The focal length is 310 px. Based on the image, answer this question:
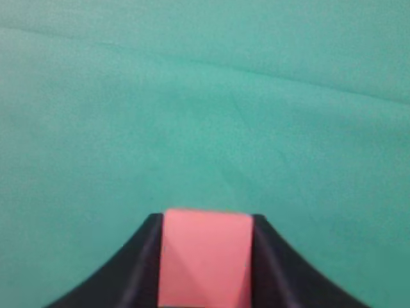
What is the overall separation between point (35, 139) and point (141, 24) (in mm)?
77

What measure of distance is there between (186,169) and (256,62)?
0.209 ft

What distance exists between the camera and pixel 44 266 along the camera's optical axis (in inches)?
5.50

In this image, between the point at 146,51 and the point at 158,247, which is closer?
the point at 158,247

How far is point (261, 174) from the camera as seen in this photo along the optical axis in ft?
0.480

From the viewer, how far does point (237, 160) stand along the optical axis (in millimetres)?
148

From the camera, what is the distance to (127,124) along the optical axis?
152 millimetres

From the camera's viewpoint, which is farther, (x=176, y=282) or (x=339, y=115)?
(x=339, y=115)

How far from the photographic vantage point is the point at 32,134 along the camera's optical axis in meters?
0.151

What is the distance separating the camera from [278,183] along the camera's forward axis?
0.145 meters

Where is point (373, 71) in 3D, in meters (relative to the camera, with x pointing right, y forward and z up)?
(0.081, 0.154, 0.034)

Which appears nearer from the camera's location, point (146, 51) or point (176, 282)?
point (176, 282)

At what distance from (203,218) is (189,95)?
2.73 inches

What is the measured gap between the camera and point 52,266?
140 mm

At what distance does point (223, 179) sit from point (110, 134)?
5.8 centimetres

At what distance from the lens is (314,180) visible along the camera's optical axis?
145 mm

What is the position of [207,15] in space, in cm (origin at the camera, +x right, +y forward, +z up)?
(0.1, 16.2, 6.5)
